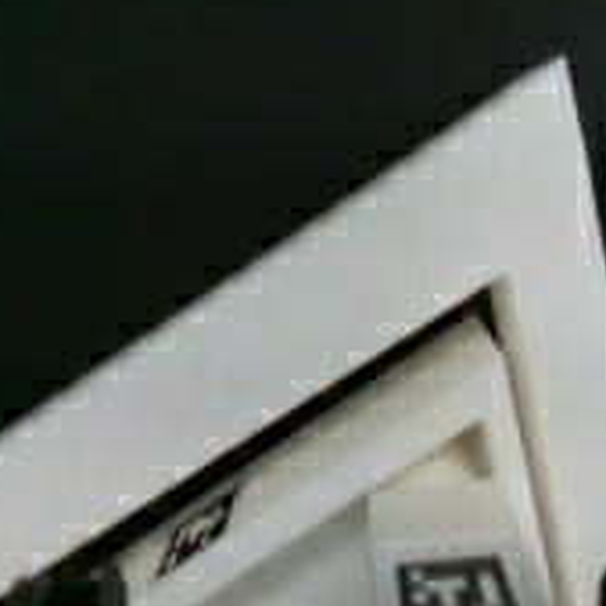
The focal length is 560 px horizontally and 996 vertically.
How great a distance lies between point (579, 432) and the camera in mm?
126

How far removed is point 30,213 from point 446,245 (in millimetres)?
115

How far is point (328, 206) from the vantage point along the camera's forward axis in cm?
15.6

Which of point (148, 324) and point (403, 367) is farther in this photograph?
point (148, 324)

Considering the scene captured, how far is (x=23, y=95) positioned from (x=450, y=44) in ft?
0.38

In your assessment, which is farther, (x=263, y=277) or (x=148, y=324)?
(x=148, y=324)

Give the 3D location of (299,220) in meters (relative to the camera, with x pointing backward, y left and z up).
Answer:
(-0.157, 0.001, 0.013)

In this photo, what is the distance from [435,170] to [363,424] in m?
0.04

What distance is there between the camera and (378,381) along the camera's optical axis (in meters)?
0.14

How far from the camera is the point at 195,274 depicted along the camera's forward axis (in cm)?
16.1

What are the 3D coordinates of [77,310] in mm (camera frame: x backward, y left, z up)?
(-165, 64, -1)

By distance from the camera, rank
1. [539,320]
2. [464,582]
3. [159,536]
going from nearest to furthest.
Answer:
[464,582] → [539,320] → [159,536]

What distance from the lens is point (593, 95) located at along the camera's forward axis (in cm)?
14.7

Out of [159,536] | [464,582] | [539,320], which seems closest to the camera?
[464,582]

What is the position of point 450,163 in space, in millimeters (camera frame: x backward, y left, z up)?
(-123, -32, 17)

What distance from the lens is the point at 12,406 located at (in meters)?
0.17

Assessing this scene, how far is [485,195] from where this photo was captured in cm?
12.3

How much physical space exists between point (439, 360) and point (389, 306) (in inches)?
0.70

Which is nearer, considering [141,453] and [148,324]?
[141,453]

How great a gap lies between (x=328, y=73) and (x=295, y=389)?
0.170 feet

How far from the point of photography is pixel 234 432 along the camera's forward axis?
5.25 inches

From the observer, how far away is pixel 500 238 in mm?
124
